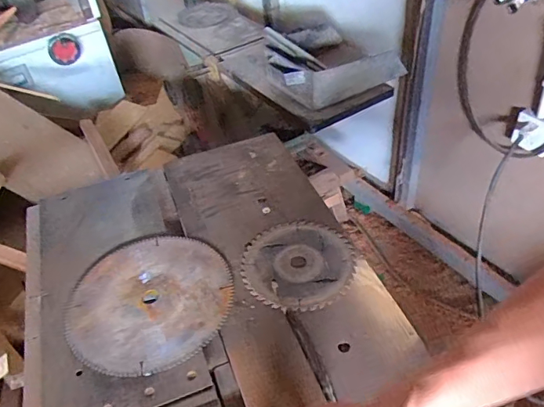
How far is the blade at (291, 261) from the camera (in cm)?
72.1
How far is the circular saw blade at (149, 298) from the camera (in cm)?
69.4
